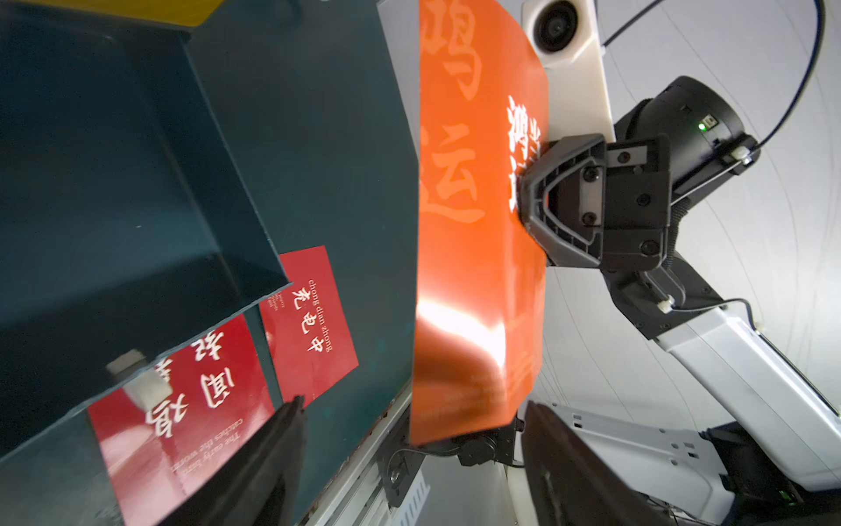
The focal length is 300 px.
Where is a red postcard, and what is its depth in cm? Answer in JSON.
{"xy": [308, 333], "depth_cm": 29.6}
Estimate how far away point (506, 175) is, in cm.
9.6
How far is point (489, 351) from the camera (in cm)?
9.5
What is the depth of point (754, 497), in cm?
27.6
